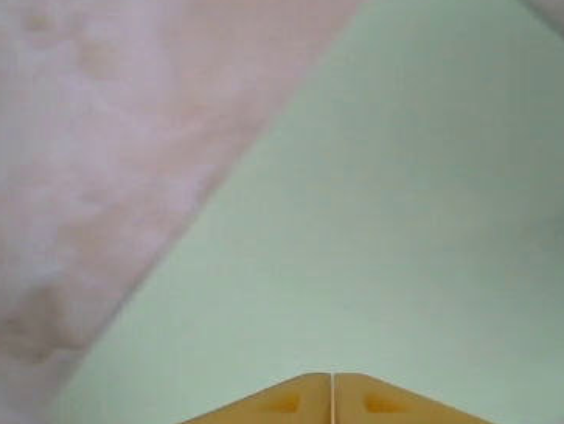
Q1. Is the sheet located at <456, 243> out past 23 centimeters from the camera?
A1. no

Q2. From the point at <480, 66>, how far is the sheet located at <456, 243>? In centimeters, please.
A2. 3.9 centimeters

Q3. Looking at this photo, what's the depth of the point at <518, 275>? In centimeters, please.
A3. 12.9 centimeters

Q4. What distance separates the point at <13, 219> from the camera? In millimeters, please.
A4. 233 millimeters

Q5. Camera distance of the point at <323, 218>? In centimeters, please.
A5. 15.5 centimeters

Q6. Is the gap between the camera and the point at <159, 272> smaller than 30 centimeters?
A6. yes

